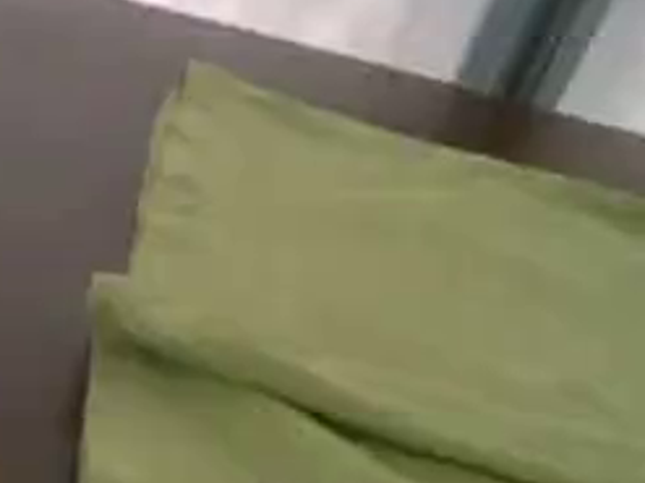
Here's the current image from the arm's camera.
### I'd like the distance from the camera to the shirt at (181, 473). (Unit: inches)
Approximately 9.8 in.

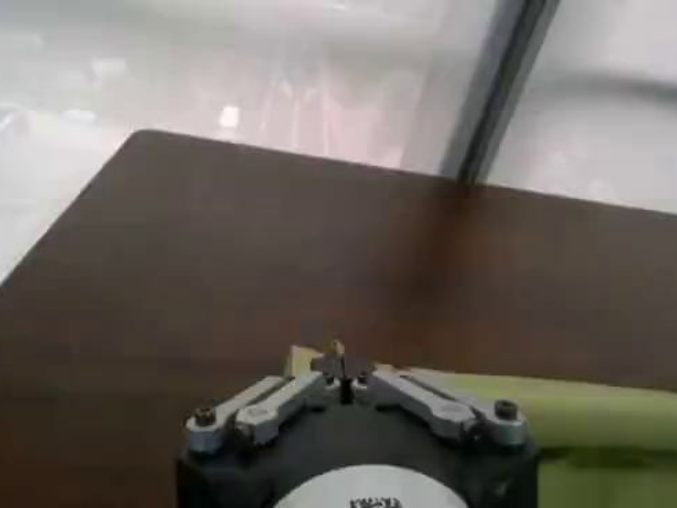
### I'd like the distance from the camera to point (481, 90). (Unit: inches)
Approximately 31.2 in.

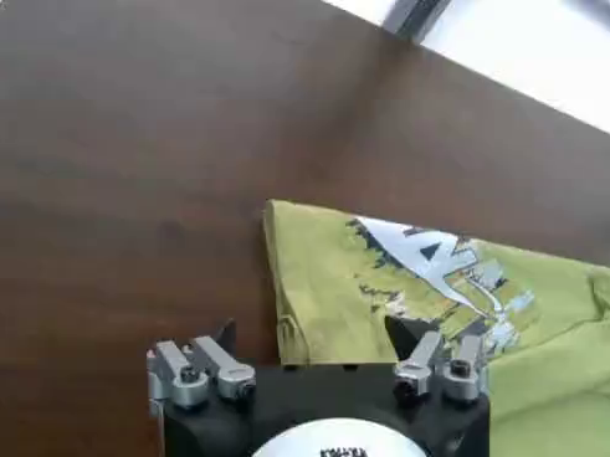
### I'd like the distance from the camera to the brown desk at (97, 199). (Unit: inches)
Approximately 9.8 in.

